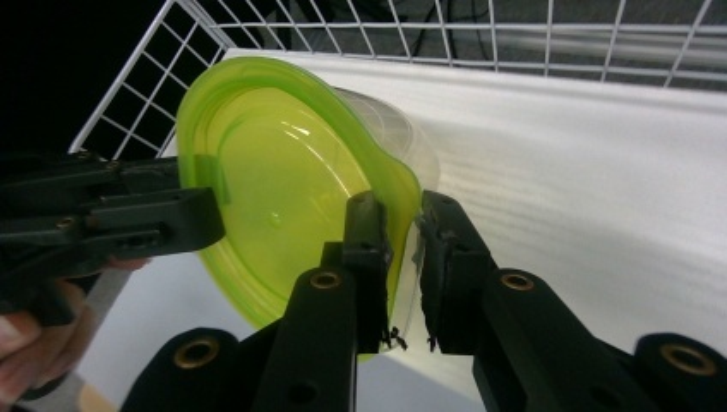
Question: What's the distance to the spot at (376, 385) from the camera position? No need to be exact. Tell me briefly.
Answer: Somewhere near 0.35 m.

Question: What's the distance from my viewpoint to the spot at (570, 126)? No need to be exact. Answer in a sentence.
Answer: It's roughly 0.17 m from the lens.

Question: Which is at less depth: the spot at (210, 241) or the spot at (222, 315)? Answer in a sentence.
Answer: The spot at (210, 241) is closer to the camera.

Question: Along the viewing direction, how far away is the spot at (691, 292)? No need to be exact. Tell me briefly.
Answer: 0.13 m, roughly.

Question: Roughly how far is the spot at (222, 315) from the spot at (210, 241) in the actual scene? No need to be exact. Answer in a sentence.
Answer: The distance is about 0.34 m.

Question: How far away does the spot at (266, 117) sit from the point where this was shot? No need to be exact. Answer in a sentence.
Answer: The camera is 0.13 m from the spot at (266, 117).

